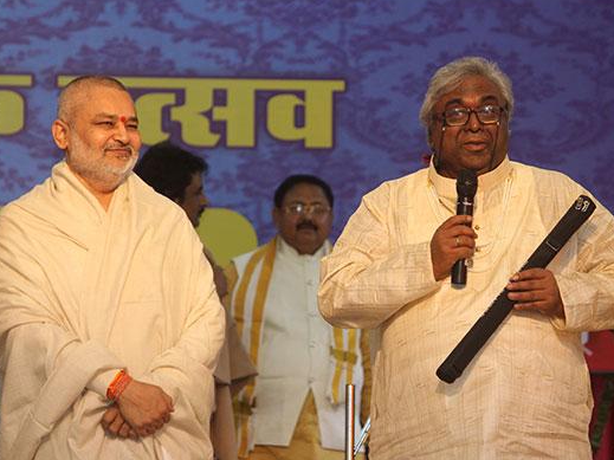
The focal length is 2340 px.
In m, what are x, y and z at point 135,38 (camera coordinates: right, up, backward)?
(-0.77, 0.87, -10.59)

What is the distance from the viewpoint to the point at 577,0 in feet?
35.1

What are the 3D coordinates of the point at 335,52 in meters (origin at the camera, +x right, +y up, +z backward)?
(0.13, 0.80, -10.62)

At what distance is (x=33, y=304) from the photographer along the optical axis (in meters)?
6.88

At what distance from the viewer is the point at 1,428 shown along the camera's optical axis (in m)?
6.92

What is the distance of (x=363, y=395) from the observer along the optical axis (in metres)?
10.2

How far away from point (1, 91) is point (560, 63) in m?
2.53

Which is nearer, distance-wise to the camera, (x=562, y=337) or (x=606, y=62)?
(x=562, y=337)

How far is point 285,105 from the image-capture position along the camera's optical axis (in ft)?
35.0

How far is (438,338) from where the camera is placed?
636cm

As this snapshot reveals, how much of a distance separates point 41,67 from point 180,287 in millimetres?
3552

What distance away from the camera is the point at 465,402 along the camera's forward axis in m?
6.26

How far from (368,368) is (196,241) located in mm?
3051

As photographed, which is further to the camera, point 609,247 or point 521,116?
point 521,116

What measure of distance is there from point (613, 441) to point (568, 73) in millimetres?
1791

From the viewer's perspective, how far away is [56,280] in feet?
22.8

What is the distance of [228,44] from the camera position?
10.6m

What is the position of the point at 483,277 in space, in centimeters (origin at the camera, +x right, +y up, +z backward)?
(48, -13, -641)

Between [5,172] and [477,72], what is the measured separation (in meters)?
4.31

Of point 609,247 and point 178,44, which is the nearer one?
point 609,247

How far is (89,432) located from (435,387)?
1079 millimetres
